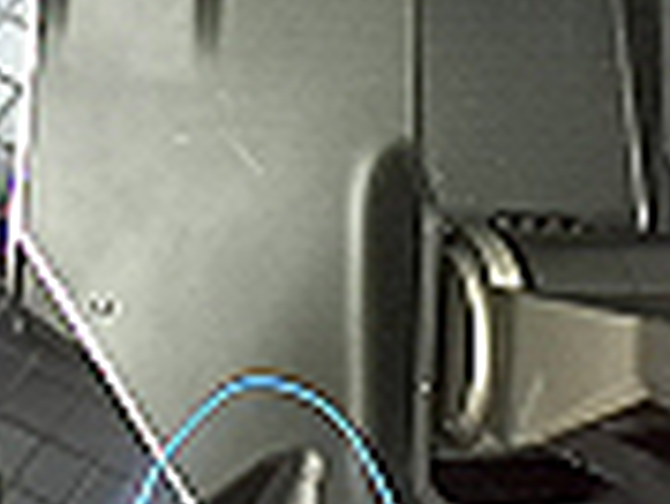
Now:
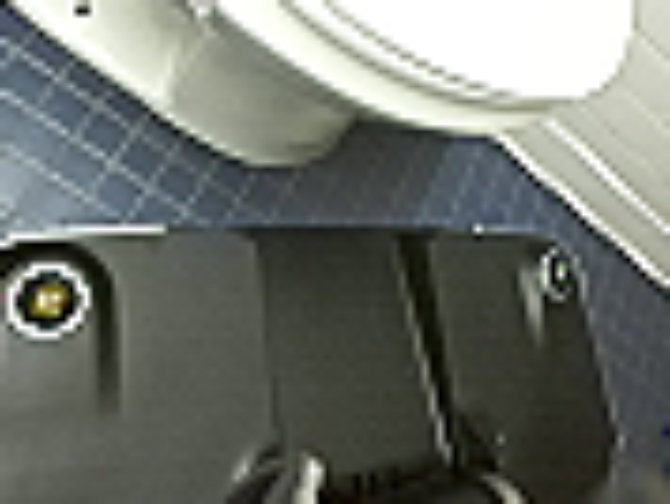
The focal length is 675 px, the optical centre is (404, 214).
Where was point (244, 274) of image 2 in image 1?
out of view
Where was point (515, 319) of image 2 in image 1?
out of view
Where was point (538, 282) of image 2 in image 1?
out of view
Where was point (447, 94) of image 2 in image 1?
out of view
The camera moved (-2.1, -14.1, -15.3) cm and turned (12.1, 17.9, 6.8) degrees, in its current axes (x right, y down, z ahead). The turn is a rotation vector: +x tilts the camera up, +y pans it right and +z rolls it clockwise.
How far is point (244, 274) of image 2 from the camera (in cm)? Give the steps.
In image 1: out of view, so can't triangulate
Depth ≈ 60.5 cm
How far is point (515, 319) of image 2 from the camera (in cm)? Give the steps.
In image 1: out of view, so can't triangulate
Depth ≈ 76.0 cm
